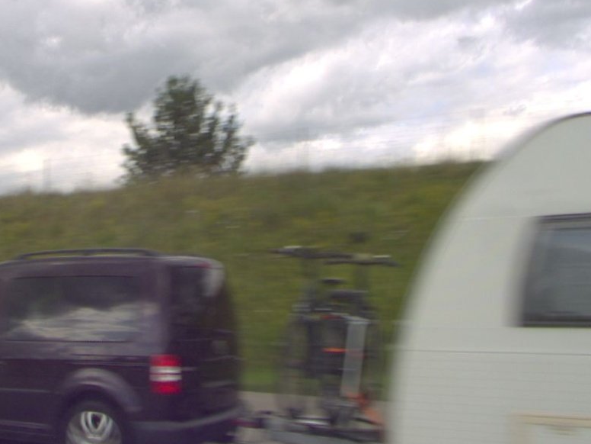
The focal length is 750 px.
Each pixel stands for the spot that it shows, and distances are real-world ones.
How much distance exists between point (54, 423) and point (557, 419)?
3.68 metres

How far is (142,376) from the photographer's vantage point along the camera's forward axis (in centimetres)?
559

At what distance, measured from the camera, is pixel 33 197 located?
27.7 m

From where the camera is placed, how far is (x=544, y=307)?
455cm

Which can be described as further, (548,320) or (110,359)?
(110,359)

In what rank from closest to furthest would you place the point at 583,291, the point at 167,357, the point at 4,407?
the point at 583,291
the point at 167,357
the point at 4,407

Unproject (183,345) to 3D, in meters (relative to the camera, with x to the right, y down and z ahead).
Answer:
(-0.83, 0.87, 5.46)

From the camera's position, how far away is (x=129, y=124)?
3161cm

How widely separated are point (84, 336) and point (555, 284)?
346 centimetres

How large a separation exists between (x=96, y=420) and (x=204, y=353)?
1126 mm

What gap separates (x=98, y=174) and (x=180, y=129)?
19.6ft

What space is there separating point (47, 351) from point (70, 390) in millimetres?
408

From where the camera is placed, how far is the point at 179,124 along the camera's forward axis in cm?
3267

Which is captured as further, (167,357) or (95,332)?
(95,332)

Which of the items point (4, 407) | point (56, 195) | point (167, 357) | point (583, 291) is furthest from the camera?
point (56, 195)

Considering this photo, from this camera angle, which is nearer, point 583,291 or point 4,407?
point 583,291

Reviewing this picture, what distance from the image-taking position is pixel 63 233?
23947mm

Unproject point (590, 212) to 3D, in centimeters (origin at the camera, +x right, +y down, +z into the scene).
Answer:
(156, -4, 455)

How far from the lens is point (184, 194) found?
81.4ft

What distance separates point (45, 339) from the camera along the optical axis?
614 centimetres

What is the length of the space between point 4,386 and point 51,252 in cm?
1668

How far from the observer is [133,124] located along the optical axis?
32.0 metres

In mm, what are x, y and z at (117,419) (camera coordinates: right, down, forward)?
(-1389, 1486, 5641)
